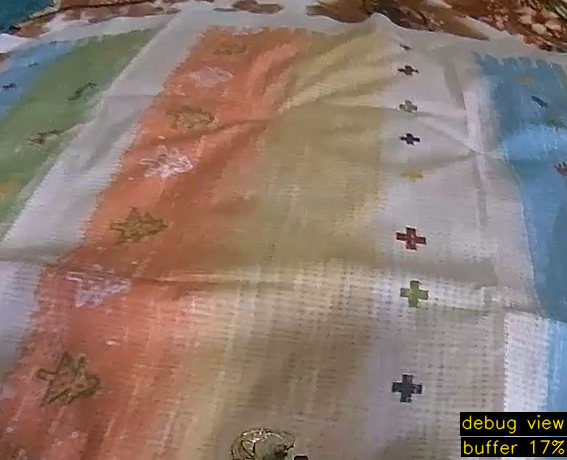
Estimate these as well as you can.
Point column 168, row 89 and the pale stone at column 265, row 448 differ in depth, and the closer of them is the pale stone at column 265, row 448.
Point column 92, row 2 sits 72.4 cm from the camera.
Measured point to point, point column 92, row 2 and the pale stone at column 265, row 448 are 79.6 cm apart.
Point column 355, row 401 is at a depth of 25.4 cm.
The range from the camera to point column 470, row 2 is 64.7 cm.
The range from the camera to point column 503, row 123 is 43.6 cm.
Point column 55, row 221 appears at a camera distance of 36.6 cm.
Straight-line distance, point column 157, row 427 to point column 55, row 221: 19.4 cm.
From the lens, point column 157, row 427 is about 24.9 cm away.
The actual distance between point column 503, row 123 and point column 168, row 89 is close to 31.4 cm.
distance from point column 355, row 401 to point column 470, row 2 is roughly 61.9 cm
